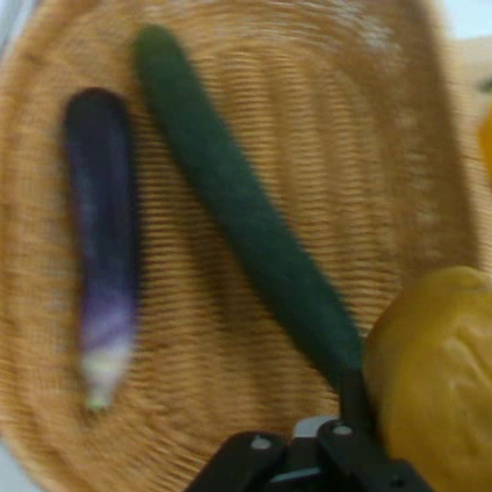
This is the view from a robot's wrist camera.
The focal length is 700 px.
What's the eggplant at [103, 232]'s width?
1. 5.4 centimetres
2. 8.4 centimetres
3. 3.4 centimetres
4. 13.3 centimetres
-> 3. 3.4 centimetres
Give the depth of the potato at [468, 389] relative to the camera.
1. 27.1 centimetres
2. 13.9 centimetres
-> 2. 13.9 centimetres
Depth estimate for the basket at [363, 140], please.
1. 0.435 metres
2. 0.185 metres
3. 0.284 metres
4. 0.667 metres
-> 1. 0.435 metres
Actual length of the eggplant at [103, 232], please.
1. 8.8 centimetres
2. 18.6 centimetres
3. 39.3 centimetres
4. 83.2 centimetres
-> 2. 18.6 centimetres
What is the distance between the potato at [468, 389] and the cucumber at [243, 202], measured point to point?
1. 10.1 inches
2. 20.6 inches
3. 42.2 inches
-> 1. 10.1 inches
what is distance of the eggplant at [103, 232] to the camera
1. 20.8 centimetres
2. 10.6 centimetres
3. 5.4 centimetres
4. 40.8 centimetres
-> 4. 40.8 centimetres
